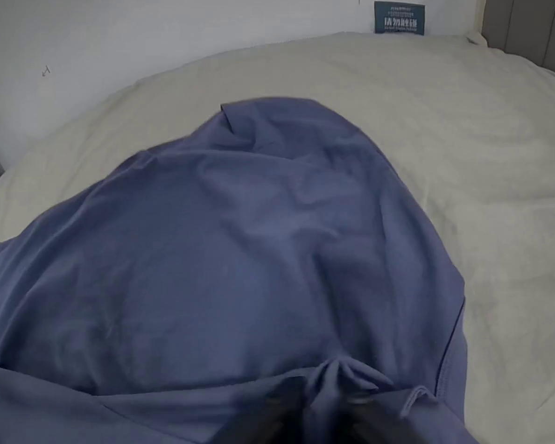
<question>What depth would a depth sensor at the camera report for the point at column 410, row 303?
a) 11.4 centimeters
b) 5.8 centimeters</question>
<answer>a</answer>
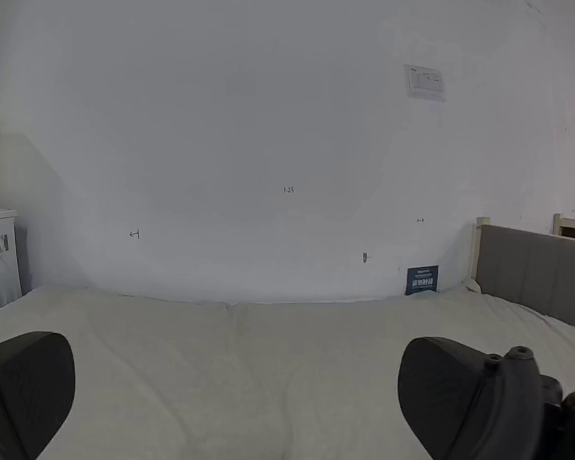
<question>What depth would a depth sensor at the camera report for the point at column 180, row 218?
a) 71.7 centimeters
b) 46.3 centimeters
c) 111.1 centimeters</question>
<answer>c</answer>
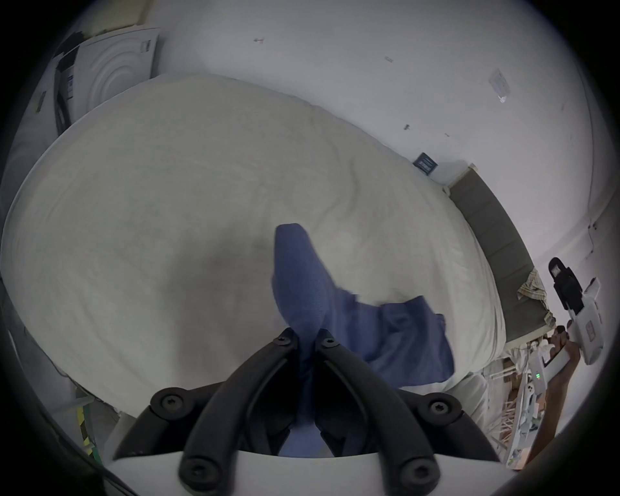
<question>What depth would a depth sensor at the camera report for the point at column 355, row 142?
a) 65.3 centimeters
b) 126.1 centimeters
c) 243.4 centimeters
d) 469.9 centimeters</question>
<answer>a</answer>
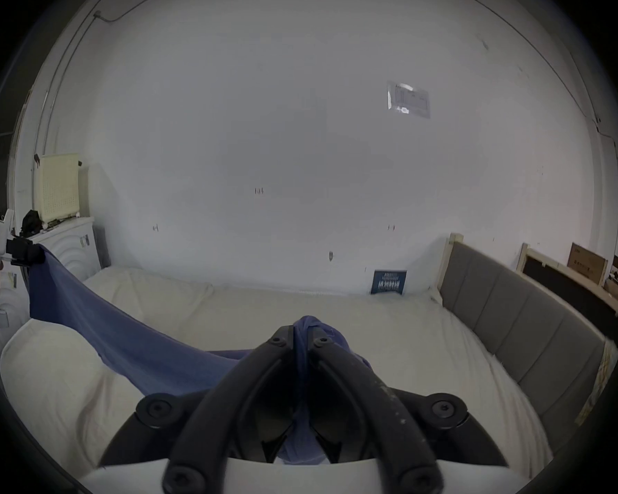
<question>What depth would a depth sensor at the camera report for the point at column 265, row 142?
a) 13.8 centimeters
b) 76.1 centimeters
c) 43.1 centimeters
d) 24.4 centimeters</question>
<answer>b</answer>
